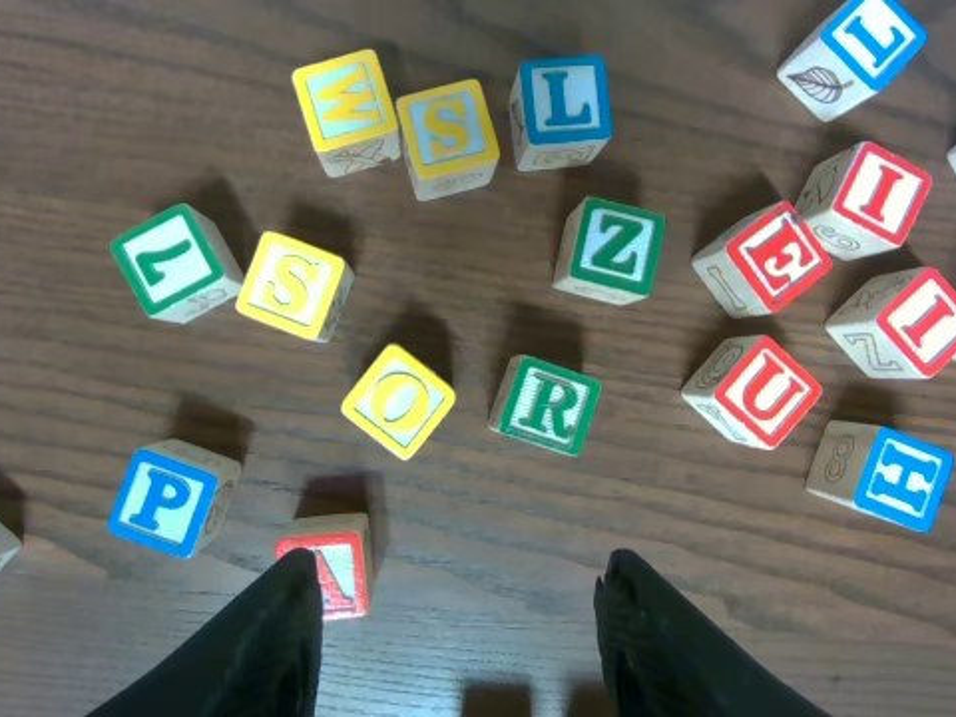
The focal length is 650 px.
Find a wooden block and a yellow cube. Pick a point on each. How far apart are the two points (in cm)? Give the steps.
Wooden block: pixel (174, 255), depth ≈ 21.6 cm
Yellow cube: pixel (399, 401), depth ≈ 21.9 cm
Difference across the image ≈ 9.0 cm
Depth difference = 21.9 - 21.6 = 0.3 cm
Distance = √(difference across the image² + depth difference²) = √(9.0² + 0.3²) = 9.0 cm
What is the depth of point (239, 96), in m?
0.249
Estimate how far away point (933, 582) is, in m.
0.259
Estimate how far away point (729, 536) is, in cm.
25.5
